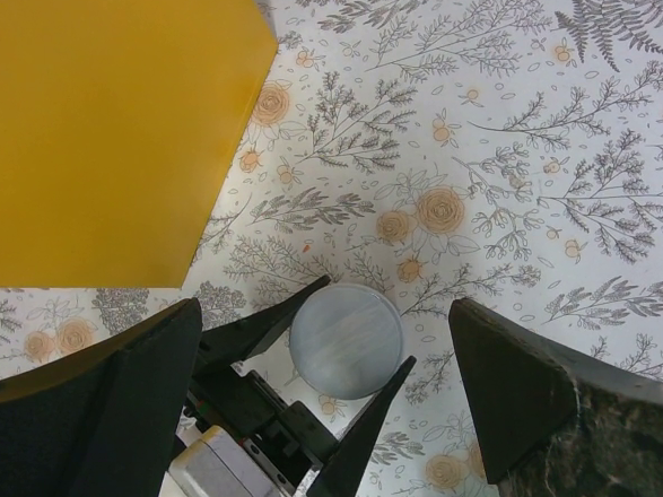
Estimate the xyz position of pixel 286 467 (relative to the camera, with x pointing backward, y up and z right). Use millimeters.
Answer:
(-247, -123, -25)

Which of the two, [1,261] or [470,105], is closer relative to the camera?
[1,261]

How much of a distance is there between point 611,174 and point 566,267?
82 mm

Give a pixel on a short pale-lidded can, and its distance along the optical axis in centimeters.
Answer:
(347, 342), 28.8 centimeters

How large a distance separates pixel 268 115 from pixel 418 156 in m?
0.141

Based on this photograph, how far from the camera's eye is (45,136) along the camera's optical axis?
21.2 cm

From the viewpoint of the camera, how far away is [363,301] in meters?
0.288

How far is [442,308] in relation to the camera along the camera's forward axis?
36.3 centimetres

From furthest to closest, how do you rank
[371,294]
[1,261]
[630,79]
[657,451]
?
[630,79] > [371,294] > [1,261] > [657,451]

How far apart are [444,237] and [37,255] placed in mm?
285

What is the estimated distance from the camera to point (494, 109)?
37.0 centimetres

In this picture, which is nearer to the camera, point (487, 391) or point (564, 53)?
point (487, 391)

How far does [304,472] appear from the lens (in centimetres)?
25.1

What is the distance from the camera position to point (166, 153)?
30.9 centimetres

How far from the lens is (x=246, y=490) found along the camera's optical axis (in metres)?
0.170

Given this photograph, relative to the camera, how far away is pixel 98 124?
24.1 centimetres

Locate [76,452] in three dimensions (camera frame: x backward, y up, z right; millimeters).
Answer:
(-74, -35, -43)

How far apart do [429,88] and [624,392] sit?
0.352m
